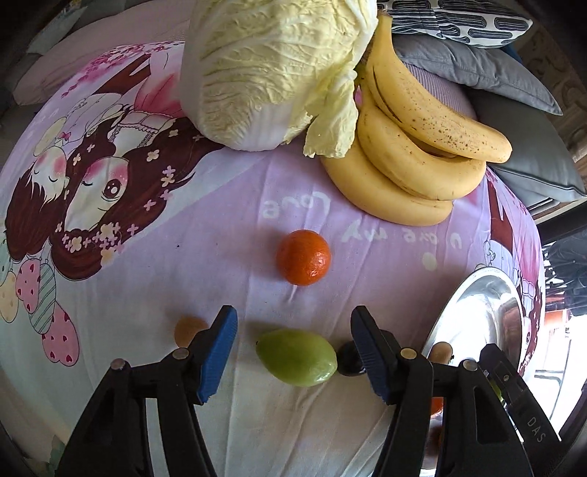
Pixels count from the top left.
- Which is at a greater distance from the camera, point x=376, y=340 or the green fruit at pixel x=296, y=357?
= green fruit at pixel x=296, y=357
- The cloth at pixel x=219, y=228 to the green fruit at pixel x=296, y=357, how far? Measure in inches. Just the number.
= 4.1
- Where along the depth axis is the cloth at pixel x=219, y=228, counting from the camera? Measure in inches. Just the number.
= 6.3
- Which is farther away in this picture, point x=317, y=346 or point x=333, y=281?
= point x=333, y=281
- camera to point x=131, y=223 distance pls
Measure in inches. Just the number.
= 5.8
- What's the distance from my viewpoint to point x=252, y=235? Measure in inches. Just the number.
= 6.4
